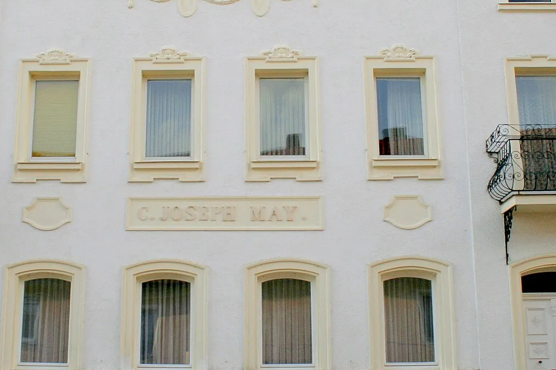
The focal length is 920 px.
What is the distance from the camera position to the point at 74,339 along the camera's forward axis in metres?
14.1

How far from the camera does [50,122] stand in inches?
593

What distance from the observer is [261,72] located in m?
15.2

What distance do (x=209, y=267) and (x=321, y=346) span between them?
6.92ft

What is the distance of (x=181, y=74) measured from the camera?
15204 millimetres

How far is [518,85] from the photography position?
15399 mm

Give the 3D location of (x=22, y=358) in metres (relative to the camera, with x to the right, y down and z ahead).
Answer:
(-4.01, 2.72, 14.28)

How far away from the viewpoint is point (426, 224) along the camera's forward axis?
14571 millimetres

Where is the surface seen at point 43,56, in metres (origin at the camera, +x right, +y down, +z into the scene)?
(-3.92, -2.15, 15.04)

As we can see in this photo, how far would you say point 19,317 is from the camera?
47.1 ft

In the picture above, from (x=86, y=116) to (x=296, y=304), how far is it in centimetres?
456

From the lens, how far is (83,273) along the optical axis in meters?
14.3

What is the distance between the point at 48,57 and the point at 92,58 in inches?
29.3

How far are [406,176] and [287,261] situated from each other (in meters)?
2.34

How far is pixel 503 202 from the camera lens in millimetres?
14447

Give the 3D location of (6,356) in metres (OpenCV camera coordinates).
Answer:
(-4.19, 2.65, 14.06)

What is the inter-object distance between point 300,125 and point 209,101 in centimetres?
156

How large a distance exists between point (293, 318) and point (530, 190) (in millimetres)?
4172
